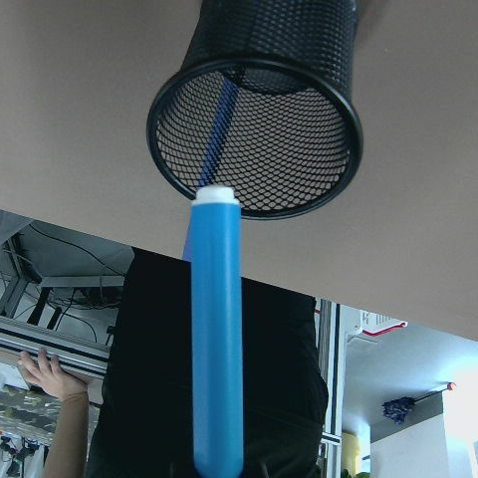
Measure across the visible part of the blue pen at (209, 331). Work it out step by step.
Physical size ~ 1.3 cm
Endpoints: (192, 331), (241, 331)
Apparent size = 241 - 192 = 49 px
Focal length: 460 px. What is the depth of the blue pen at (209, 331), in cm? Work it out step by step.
Distance = focal length * physical size / apparent size = 460 * 1.3 / 49 = 12.2 cm
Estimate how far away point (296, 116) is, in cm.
25.6
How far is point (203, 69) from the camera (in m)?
0.171
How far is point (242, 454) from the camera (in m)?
0.128
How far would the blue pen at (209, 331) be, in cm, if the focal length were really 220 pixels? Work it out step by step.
Distance = focal length * physical size / apparent size = 220 * 1.3 / 49 = 5.8 cm
